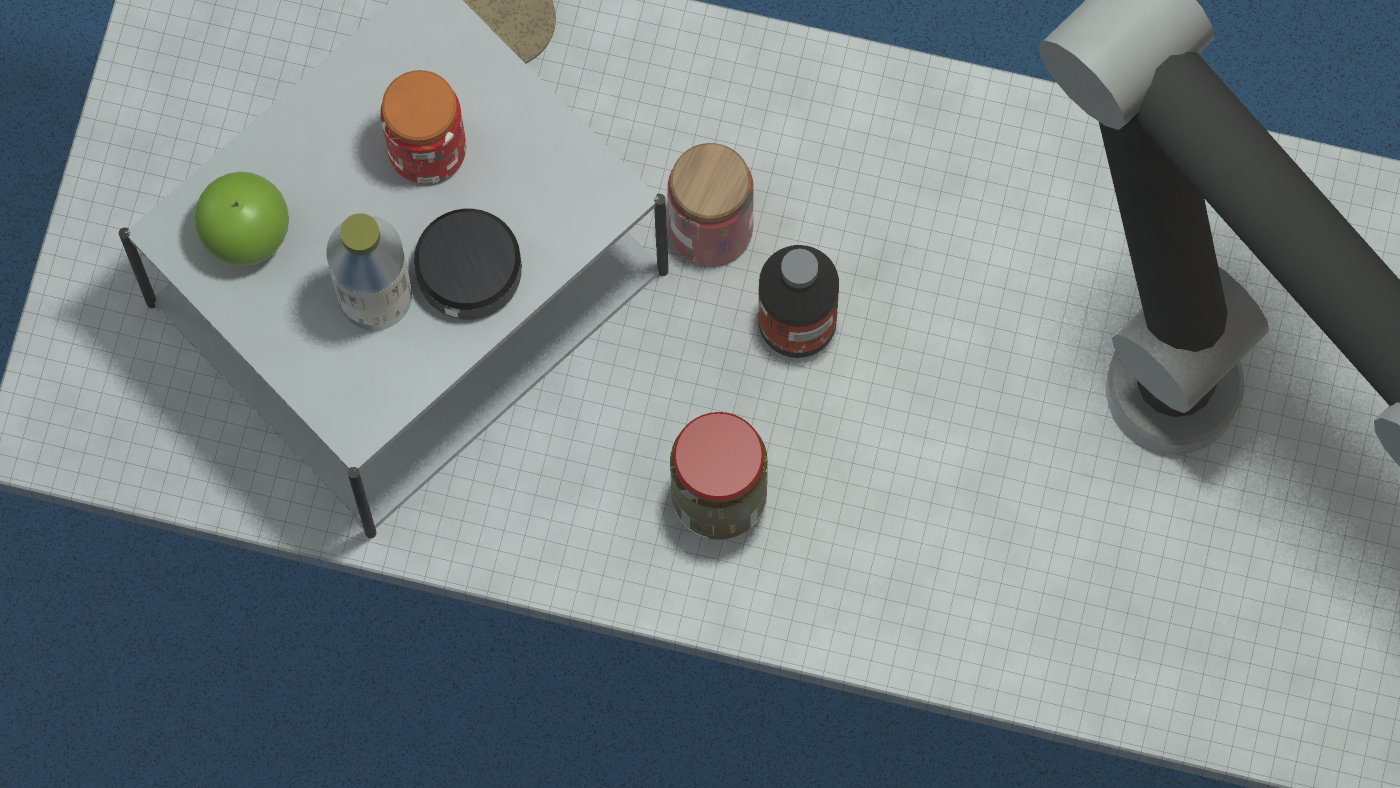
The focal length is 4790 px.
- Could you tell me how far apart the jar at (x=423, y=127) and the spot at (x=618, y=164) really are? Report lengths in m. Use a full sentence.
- The distance of the jar at (x=423, y=127) from the spot at (x=618, y=164) is about 0.19 m.
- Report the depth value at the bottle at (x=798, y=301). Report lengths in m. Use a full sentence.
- Along the camera's viewing axis, the bottle at (x=798, y=301) is 3.92 m out.
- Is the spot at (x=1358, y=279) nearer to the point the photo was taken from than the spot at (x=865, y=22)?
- yes
